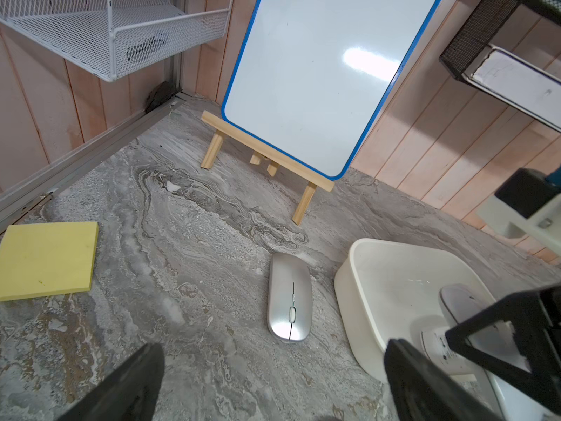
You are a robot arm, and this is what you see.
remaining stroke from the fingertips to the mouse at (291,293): 15.0 centimetres
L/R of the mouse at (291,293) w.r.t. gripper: Right
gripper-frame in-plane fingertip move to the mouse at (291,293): Right 2.0 centimetres / down 11.7 centimetres
